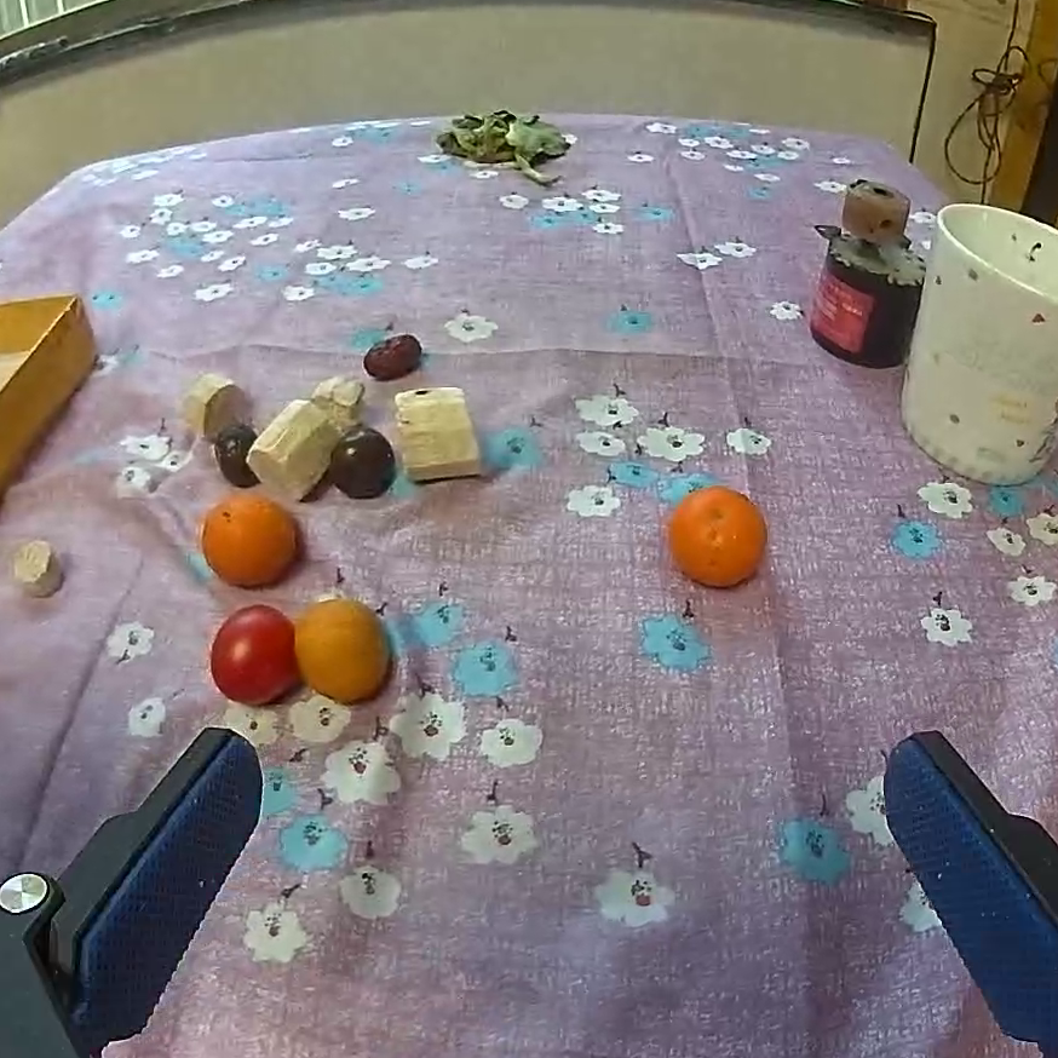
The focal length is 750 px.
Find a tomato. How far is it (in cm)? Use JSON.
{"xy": [254, 663], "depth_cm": 21.3}
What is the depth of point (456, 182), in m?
0.533
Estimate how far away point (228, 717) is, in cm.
22.0
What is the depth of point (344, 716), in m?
0.225
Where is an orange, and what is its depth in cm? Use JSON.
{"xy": [718, 533], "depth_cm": 24.9}
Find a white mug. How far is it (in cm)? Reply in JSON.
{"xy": [1021, 320], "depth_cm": 24.1}
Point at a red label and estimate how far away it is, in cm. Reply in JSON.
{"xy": [839, 320], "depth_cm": 35.8}
